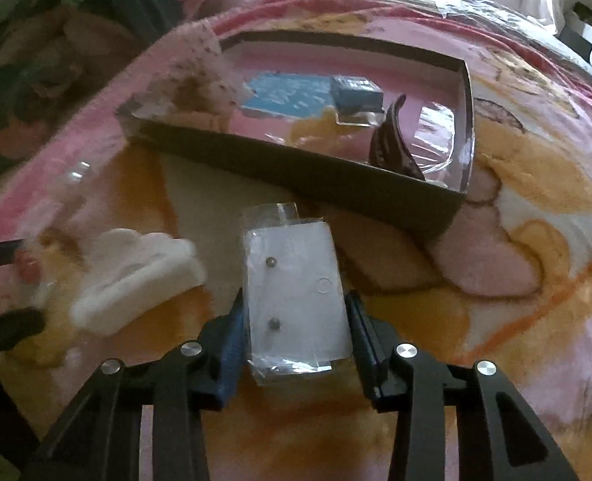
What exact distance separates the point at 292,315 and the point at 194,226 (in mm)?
96

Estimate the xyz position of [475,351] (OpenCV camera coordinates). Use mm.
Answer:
(90, 57, 110)

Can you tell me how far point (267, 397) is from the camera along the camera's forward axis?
10.8 centimetres

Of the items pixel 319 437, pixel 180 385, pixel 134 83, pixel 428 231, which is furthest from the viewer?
pixel 134 83

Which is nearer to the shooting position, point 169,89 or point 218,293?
point 218,293

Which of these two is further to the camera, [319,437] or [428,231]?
[428,231]

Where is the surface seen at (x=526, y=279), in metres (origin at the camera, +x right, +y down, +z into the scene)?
(0.141, 0.026, 0.125)

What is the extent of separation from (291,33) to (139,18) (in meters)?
0.318

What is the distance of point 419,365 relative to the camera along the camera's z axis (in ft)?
0.228

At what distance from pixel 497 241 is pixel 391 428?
0.417ft

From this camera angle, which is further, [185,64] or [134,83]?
[134,83]

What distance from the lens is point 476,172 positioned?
0.174 meters

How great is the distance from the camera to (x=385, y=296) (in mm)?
134

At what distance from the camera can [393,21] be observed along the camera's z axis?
1.283ft

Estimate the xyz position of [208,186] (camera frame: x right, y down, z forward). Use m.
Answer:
(-0.061, -0.038, 0.186)

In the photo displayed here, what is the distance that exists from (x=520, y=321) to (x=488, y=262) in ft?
0.137

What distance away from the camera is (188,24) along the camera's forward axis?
40.1cm

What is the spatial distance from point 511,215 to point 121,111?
1.152 ft

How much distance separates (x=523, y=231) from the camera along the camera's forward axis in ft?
0.465

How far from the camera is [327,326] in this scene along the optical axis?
0.103 meters

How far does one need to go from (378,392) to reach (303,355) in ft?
0.122

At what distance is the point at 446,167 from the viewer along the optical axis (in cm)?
16.9

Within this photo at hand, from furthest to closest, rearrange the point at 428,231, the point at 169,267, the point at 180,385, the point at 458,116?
the point at 458,116
the point at 428,231
the point at 169,267
the point at 180,385
